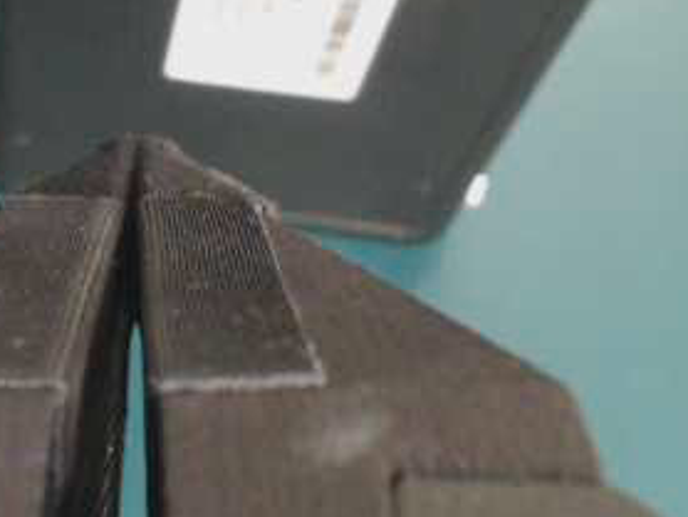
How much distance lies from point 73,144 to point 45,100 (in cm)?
2.0

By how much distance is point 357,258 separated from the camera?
1.358 ft

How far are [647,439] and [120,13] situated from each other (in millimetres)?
179

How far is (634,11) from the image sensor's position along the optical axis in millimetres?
472

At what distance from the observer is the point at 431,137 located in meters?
0.364

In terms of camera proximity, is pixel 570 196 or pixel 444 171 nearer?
pixel 444 171

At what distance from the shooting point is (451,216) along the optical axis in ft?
1.316

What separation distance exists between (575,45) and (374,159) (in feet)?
0.368

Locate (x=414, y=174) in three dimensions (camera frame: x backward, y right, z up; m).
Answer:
(-0.380, 0.017, 0.020)

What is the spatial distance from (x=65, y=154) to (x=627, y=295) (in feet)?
0.507

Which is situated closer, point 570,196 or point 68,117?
point 68,117

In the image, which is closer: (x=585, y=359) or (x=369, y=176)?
(x=369, y=176)

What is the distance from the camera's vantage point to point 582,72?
0.458 m

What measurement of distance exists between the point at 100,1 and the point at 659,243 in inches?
7.35

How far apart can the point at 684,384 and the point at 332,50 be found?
0.479ft

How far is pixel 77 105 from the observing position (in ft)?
1.161

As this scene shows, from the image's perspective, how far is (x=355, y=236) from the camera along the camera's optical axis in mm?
411

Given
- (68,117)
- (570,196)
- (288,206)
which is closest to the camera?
(68,117)

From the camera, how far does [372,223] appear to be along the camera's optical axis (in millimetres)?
405

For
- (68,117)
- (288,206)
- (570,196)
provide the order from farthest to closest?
(570,196) → (288,206) → (68,117)

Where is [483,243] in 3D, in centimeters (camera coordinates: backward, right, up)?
(-42.6, 3.7, 0.4)

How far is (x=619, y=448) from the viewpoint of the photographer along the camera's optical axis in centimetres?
40.9

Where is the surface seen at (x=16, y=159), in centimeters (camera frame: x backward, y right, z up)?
(-37.7, -7.9, 2.4)
